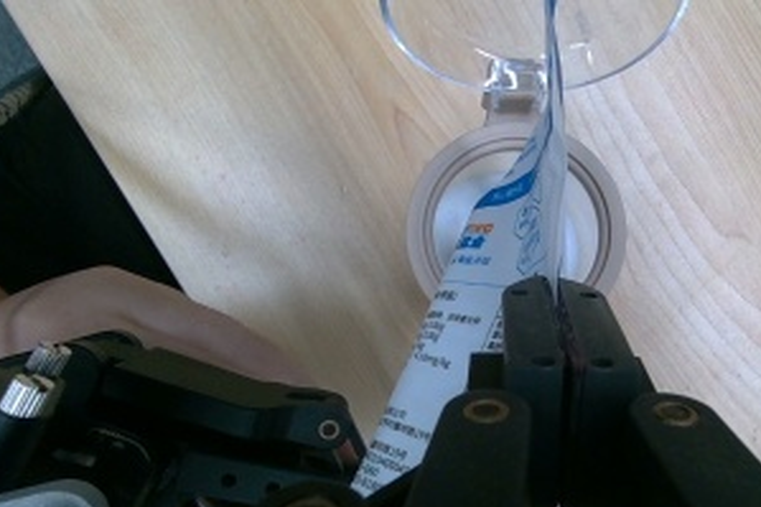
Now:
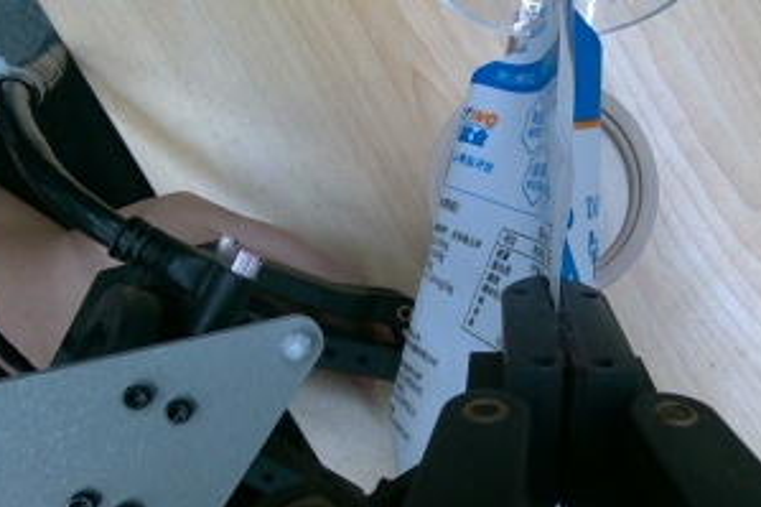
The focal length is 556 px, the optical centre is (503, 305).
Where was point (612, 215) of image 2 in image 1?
[585, 248]
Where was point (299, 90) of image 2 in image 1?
[284, 127]
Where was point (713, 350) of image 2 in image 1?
[688, 373]
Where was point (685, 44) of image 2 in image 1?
[657, 79]
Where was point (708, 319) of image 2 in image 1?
[683, 343]
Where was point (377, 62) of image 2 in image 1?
[360, 99]
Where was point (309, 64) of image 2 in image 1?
[294, 102]
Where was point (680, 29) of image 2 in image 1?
[652, 65]
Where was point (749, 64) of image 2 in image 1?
[718, 98]
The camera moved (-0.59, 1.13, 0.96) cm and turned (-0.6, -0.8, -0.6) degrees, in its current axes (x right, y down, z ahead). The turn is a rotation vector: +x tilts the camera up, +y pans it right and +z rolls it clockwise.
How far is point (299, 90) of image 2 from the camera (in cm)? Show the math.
Same point in image 1: (284, 127)
Lens distortion: small
With the camera's turn undone = (284, 127) rotated by (0.6, 0.8, 0.6) degrees = (294, 119)
Disparity in y = 119 - 90 = 29 px
Pixels from centre = 119 - 305 = -186 px
Depth = (focal length × move down - pixels from centre × move ahead) / disparity = (556 × 1.13 - (-186) × 0.96) / 29 = (628.28 - (-178.56)) / 29 = 806.84 / 29 = 27.8 cm
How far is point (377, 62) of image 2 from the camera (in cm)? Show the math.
Same point in image 1: (360, 99)
Lens distortion: small
With the camera's turn undone = (360, 99) rotated by (0.6, 0.8, 0.6) degrees = (370, 92)
Disparity in y = 92 - 62 = 30 px
Pixels from centre = 92 - 305 = -213 px
Depth = (focal length × move down - pixels from centre × move ahead) / disparity = (556 × 1.13 - (-213) × 0.96) / 30 = (628.28 - (-204.48)) / 30 = 832.76 / 30 = 27.8 cm
